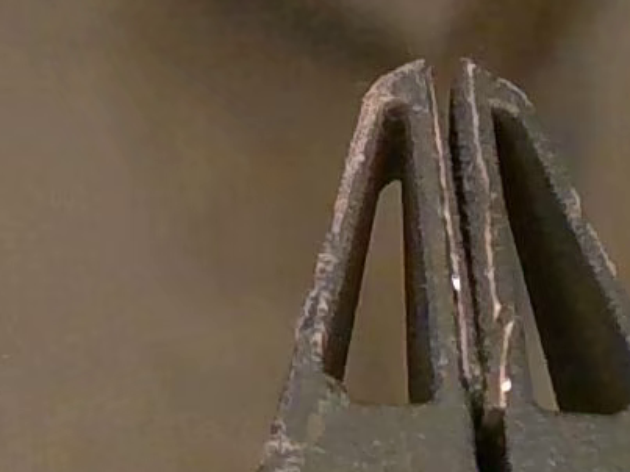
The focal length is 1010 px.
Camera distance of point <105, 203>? 161 millimetres.
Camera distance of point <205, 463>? 160 millimetres.
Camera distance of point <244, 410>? 160 millimetres.
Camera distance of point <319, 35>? 164 millimetres.
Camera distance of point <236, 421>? 160 millimetres.
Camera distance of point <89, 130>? 162 millimetres.
